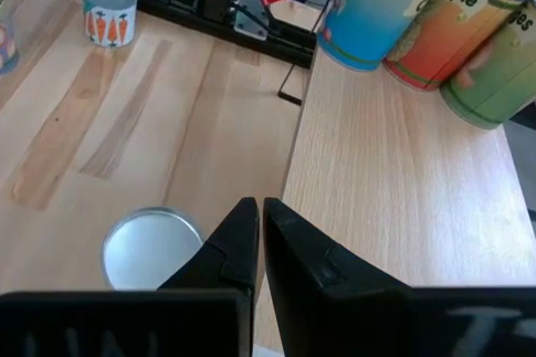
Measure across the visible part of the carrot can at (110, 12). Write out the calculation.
Physical size ≈ 5.9 cm
Opposite edges: (84, 12), (135, 12)
Size in pixels = 135 - 84 = 51 px
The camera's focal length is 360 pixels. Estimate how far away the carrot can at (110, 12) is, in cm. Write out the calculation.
Distance from the camera = focal length · physical size / size in pixels = 360 · 5.9 / 51 = 41.6 cm
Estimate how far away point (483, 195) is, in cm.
27.8
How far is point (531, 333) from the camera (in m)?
0.04
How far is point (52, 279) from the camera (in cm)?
28.9
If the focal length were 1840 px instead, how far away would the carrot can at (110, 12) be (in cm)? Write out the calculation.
Distance from the camera = focal length · physical size / size in pixels = 1840 · 5.9 / 51 = 212.9 cm
